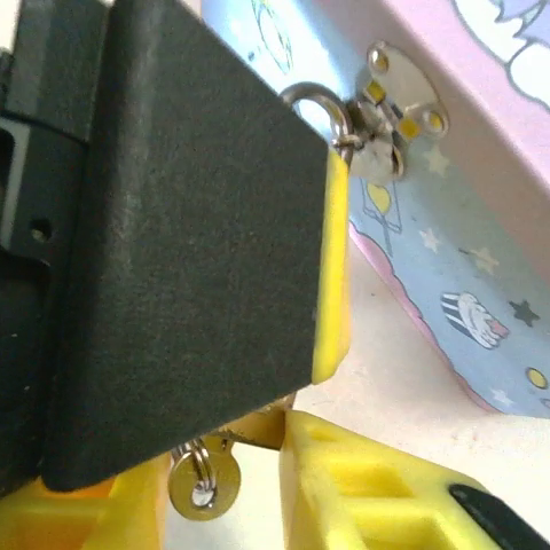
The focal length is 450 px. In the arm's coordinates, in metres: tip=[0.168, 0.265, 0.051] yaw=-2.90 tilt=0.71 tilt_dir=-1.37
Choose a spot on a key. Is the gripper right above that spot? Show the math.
Key: pixel (201, 487)
Where the gripper would land: (224, 435)
Gap right in the image ≈ -0.004 m
Gap up in the image ≈ -0.008 m
Image right, in the arm's axes = (cos(yaw), sin(yaw)) = (cos(-2.90), sin(-2.90)) = (-0.971, -0.239)
Image up, in the arm's axes = (-sin(yaw), cos(yaw)) = (0.239, -0.971)
Move = gap right × image right + gap up × image up = -0.004 × (-0.971, -0.239) + (-0.008) × (0.239, -0.971) = (0.002, 0.009) m
New position = tip + move = (0.168, 0.265) + (0.002, 0.009) = (0.170, 0.274) m
Length of the move = √(0.002² + 0.009²) = 0.009 m
Lined up (within 0.02 m)? 0.009 < 0.02, so yes
